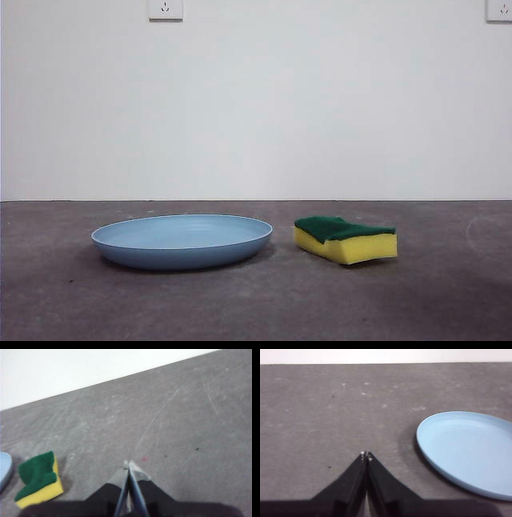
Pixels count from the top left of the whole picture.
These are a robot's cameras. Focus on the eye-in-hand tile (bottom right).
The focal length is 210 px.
### how far do I still have to push forward to be even with the plate at [467, 451]
(A) 303 mm
(B) 493 mm
(C) 187 mm
C

### Would you need to slide right to line up with the plate at [467, 451]?
(A) No
(B) Yes
B

